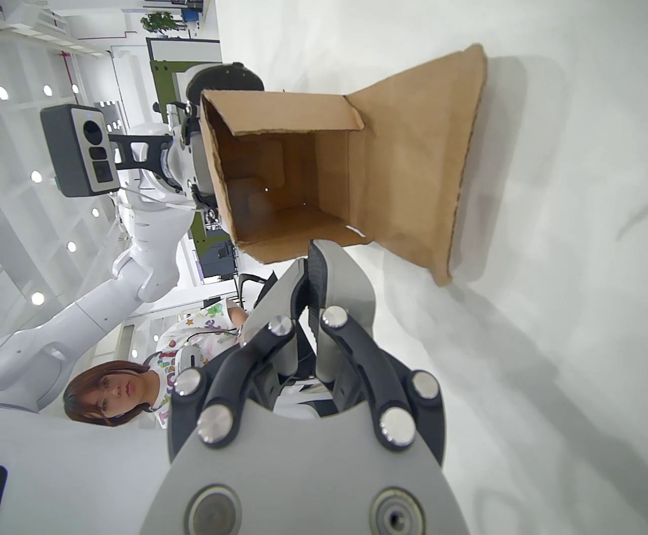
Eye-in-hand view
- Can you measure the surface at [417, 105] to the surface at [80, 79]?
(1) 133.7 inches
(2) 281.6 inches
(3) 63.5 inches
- 2
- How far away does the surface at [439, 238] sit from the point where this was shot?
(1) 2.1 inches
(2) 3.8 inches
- 2
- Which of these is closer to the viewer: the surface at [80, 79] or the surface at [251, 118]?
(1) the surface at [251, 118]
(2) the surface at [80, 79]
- 1
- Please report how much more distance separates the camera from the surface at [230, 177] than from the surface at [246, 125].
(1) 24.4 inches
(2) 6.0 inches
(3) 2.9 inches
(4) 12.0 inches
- 3
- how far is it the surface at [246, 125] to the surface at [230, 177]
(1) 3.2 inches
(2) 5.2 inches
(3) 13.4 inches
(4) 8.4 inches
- 1
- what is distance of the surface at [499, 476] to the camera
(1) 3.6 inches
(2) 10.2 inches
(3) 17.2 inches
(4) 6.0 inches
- 1
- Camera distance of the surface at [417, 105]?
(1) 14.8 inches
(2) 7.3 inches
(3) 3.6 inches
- 3
